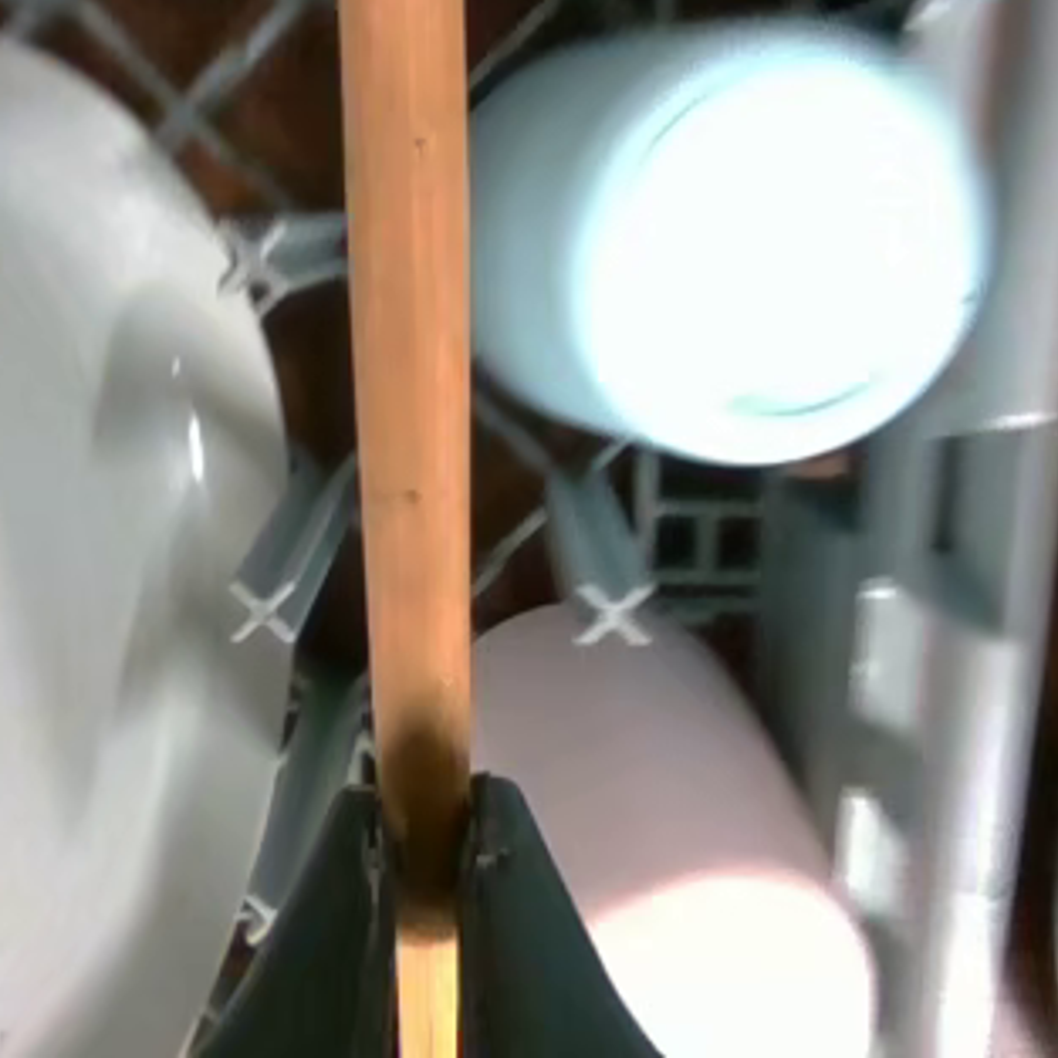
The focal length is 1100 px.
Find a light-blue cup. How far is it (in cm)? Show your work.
Pixel: (731, 207)
Edges: (724, 23), (737, 459)
Apparent size = sqrt((737 - 724)^2 + (459 - 23)^2) = 436 px
Physical size ≈ 5.6 cm
Depth = focal length * physical size / apparent size = 1100 * 5.6 / 436 = 14.1 cm
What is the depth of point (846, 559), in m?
0.20
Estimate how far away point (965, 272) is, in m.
0.14
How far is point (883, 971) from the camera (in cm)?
18.5
